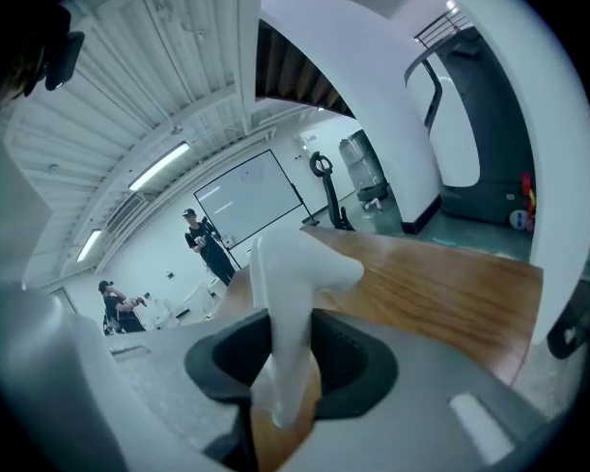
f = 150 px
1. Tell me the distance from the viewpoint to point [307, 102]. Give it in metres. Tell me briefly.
About 1.96 meters.
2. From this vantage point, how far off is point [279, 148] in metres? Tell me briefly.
Roughly 3.23 meters from the viewpoint.
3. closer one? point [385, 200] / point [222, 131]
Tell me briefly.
Looks like point [385, 200].
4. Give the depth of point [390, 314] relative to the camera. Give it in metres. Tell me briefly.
0.18 meters from the camera.
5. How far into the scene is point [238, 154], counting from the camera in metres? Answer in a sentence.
That's 2.89 meters.
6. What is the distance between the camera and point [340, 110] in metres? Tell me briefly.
Somewhere near 2.08 meters.
